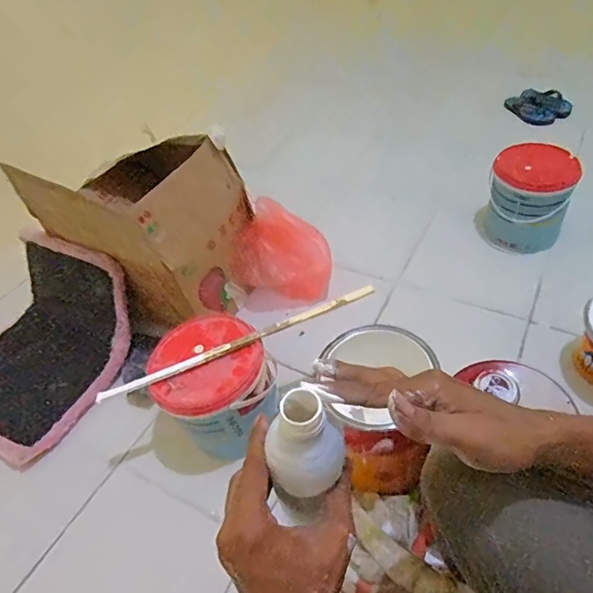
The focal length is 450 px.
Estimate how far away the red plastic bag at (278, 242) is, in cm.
101.3
